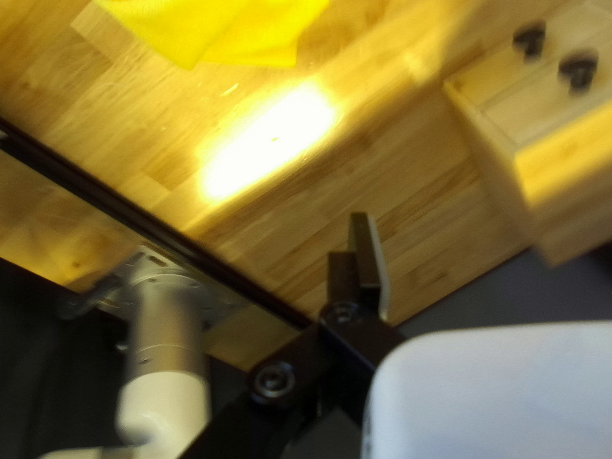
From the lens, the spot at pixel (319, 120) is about twenty inches away.
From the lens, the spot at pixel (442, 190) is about twenty-five inches away.
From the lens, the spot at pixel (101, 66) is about seventeen inches away.
